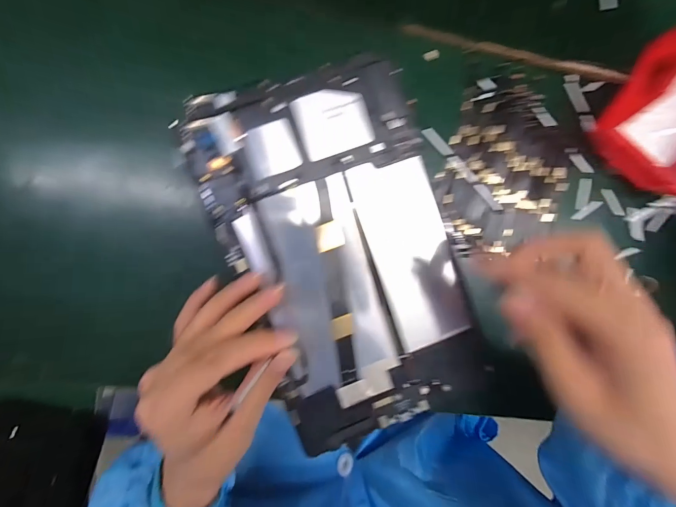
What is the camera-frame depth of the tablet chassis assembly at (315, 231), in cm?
22.0
